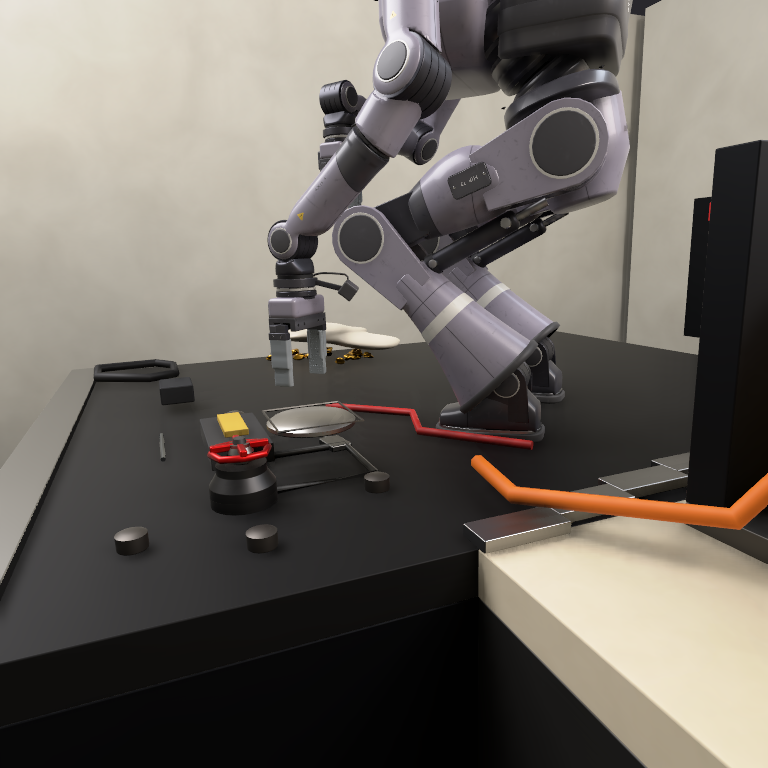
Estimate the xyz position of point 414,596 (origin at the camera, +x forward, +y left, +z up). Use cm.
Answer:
(63.0, -3.3, -23.0)

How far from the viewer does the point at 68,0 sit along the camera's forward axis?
2.226 metres

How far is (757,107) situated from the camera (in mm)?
2584

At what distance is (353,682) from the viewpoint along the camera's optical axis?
622 mm

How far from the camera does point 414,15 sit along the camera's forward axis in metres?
0.749

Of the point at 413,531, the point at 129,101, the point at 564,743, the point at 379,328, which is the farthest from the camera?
the point at 379,328

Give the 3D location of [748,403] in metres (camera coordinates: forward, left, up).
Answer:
(0.621, -0.389, -0.021)

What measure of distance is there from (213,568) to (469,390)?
527mm

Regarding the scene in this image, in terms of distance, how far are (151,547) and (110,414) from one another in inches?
27.68

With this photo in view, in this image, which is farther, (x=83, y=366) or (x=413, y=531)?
(x=83, y=366)

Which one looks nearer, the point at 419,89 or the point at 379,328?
the point at 419,89

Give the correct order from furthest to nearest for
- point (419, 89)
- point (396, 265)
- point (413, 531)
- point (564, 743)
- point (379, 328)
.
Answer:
point (379, 328) → point (396, 265) → point (419, 89) → point (413, 531) → point (564, 743)

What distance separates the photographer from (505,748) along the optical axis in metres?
0.641

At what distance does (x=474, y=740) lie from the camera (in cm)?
70.3

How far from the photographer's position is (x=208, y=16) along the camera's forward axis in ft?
7.904

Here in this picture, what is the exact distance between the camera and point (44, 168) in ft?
7.545

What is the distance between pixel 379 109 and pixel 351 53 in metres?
2.205

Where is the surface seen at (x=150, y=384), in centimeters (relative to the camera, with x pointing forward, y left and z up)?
(158.8, 63.7, -0.1)

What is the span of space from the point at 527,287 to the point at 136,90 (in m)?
2.103

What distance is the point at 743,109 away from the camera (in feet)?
8.675

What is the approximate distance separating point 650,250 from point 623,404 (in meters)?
2.350

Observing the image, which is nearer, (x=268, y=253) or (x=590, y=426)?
(x=590, y=426)

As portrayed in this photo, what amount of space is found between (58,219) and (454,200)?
204.6 centimetres
